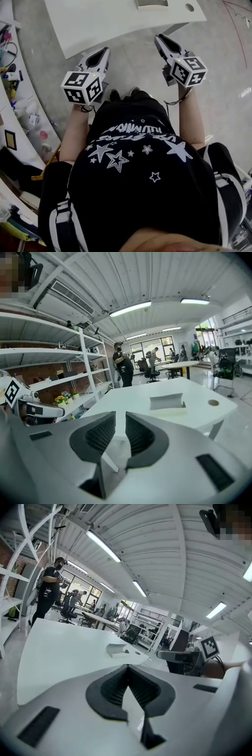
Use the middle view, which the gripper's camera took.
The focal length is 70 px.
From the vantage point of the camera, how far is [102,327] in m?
2.848

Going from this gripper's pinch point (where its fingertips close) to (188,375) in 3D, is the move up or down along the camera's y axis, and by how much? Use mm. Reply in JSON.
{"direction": "up", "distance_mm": 98}

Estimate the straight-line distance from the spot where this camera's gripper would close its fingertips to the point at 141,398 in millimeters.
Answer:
422

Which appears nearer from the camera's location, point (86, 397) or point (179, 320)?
point (86, 397)

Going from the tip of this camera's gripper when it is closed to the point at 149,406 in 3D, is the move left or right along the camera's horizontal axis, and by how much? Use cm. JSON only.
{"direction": "right", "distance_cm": 14.6}

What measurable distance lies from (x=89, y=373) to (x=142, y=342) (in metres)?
5.153

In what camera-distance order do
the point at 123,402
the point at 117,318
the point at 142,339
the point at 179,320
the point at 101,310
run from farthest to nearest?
the point at 142,339
the point at 179,320
the point at 117,318
the point at 101,310
the point at 123,402

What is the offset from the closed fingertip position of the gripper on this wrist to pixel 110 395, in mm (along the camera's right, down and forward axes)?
(-120, 113, 550)

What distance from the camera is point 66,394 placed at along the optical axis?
1.008 meters

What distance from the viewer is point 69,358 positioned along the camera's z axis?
4.370ft

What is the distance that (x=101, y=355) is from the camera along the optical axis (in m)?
1.963

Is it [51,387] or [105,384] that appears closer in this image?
[51,387]

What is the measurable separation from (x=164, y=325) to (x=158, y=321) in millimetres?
426

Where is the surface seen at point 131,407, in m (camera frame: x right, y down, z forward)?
(0.034, 0.173, 0.416)

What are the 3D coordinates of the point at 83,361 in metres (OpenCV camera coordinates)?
(-0.851, -0.342, 1.332)

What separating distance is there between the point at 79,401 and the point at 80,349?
118.0 cm

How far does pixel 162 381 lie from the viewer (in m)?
0.714

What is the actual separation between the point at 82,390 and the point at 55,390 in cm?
80.5

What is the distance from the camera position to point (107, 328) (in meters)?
3.024

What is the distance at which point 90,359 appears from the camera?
2.087 metres

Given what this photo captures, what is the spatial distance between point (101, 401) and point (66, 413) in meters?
0.676

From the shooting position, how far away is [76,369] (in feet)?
5.883

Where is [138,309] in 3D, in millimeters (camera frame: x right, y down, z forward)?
(479, -2468, 2094)

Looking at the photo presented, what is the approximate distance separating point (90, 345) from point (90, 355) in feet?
2.214

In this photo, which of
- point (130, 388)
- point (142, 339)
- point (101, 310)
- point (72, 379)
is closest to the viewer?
point (130, 388)

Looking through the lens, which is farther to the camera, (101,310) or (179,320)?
(179,320)

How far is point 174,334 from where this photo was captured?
450.0 centimetres
